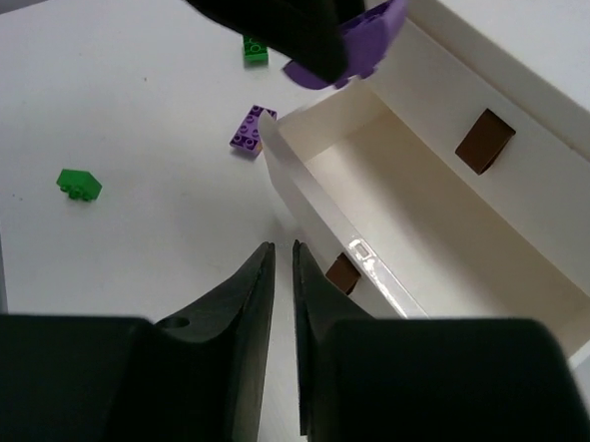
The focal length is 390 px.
If we want the purple lego @ 370,33 and the green lego @ 79,185 less likely to touch, which way should the purple lego @ 370,33 be nudged sideways in the picture, right or left? Right.
Sweeping right in the camera image, does the gripper travel toward or away from the green lego @ 79,185? Away from.
In a depth visualization where nearer surfaces are drawn brighter, which would appear brighter, the purple lego @ 370,33 or the green lego @ 79,185? The purple lego.
Suppose the lens is sharp at the distance of the green lego @ 79,185. Is the purple lego @ 370,33 blurry from being behind the focus or in front of the focus? In front of the focus.
